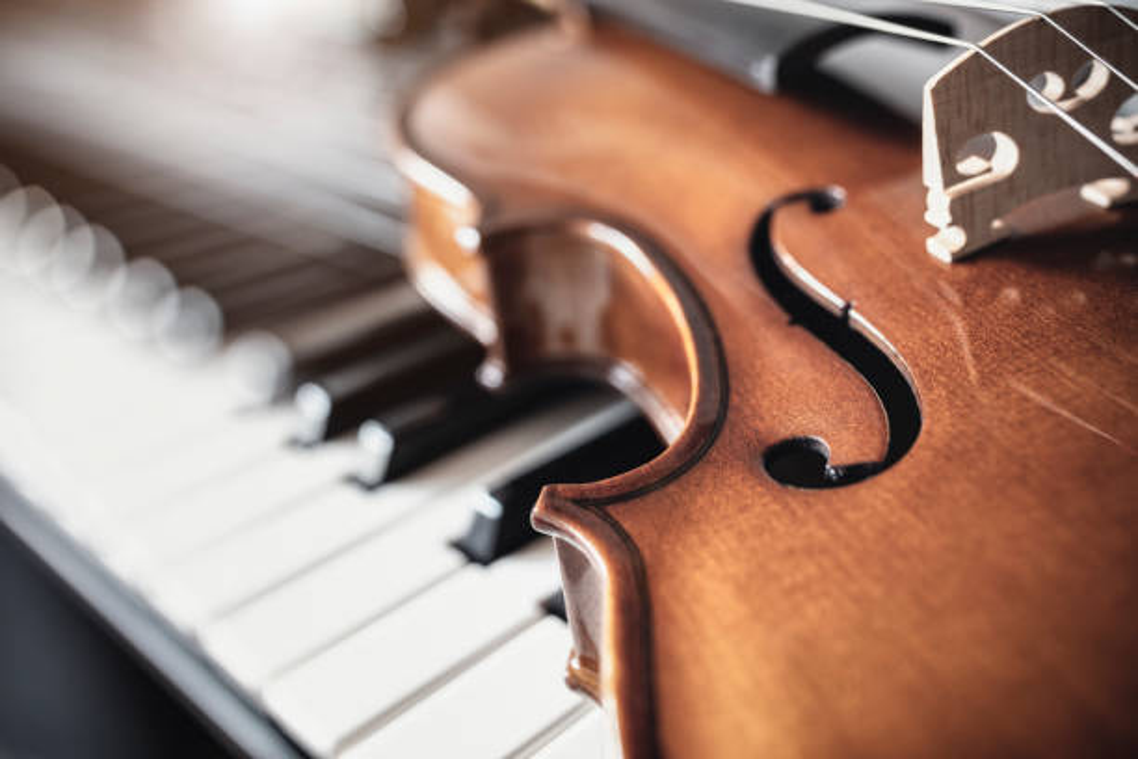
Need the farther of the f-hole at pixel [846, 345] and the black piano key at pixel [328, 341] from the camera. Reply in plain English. The black piano key is more distant.
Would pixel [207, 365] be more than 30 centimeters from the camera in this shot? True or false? true
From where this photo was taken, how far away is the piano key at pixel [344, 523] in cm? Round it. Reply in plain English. I'd estimate 33 centimeters.
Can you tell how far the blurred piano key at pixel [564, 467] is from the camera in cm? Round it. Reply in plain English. Close to 32 centimeters.
